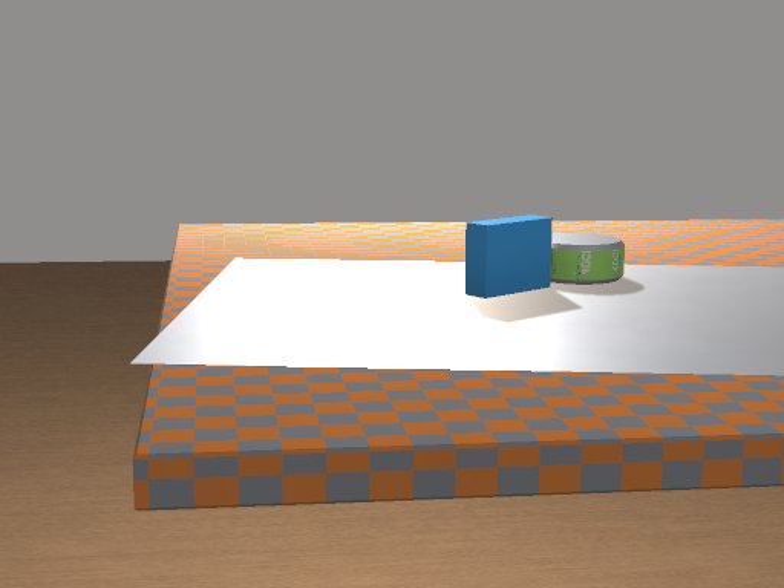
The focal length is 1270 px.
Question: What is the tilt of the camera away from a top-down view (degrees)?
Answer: 79

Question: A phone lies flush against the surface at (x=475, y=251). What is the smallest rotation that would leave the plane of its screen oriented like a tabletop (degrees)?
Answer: 90

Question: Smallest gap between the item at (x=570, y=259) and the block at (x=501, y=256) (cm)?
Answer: 1.5

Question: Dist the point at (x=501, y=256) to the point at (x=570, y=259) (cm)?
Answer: 8.6

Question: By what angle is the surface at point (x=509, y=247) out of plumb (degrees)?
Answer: 0

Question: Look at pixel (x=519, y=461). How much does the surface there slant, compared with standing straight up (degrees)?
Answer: 0

